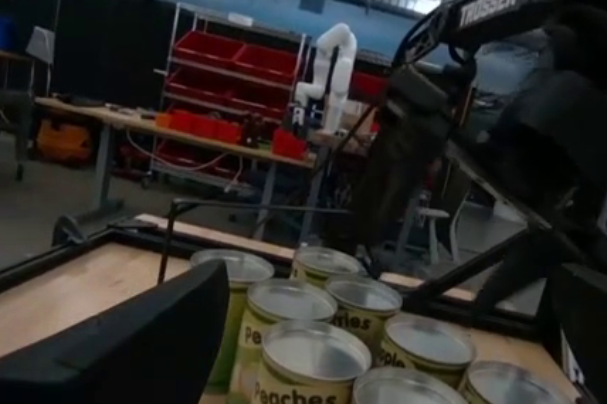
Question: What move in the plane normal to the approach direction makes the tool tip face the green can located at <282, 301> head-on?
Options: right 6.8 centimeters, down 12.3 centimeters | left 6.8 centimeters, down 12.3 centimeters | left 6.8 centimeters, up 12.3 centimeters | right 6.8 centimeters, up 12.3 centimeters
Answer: left 6.8 centimeters, down 12.3 centimeters

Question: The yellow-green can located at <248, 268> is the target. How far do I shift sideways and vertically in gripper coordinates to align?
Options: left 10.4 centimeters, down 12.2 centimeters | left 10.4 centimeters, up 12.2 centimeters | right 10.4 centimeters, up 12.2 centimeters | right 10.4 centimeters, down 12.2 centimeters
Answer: left 10.4 centimeters, down 12.2 centimeters

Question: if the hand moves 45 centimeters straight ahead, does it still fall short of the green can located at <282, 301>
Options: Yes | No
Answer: No

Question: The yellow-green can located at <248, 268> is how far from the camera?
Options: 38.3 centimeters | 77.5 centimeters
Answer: 38.3 centimeters

